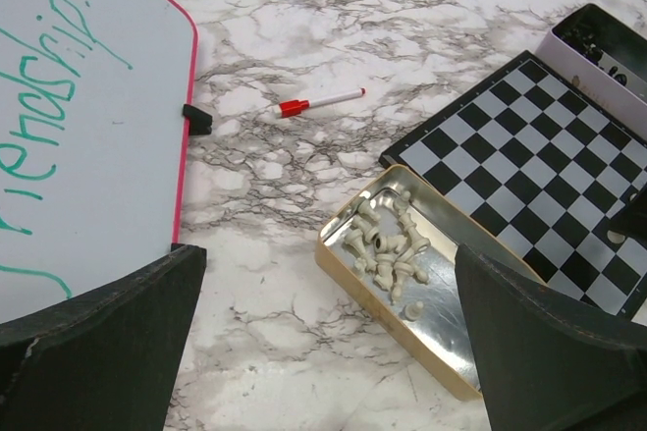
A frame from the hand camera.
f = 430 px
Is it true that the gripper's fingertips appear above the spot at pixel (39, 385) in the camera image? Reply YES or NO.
YES
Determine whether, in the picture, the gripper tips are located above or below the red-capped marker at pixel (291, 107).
below
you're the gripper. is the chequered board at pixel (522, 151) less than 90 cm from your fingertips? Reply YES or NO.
YES
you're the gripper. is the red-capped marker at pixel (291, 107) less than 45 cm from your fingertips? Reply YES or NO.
YES
